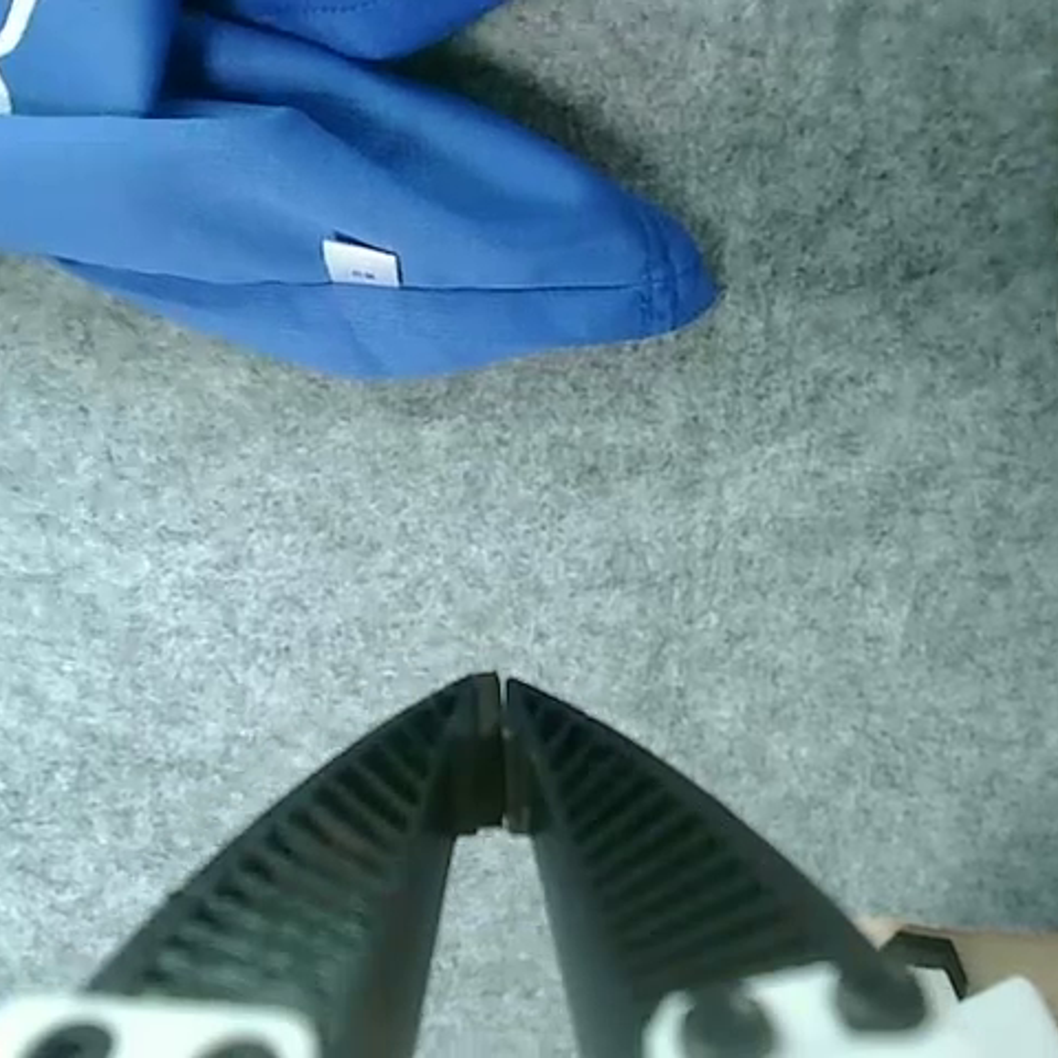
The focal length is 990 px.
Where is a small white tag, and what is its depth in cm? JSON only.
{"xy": [364, 265], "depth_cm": 19.0}
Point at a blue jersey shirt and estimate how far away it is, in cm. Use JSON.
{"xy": [217, 159], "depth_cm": 17.2}
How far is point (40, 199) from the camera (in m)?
0.179
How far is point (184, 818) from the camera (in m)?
0.264
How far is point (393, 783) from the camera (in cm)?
10.5
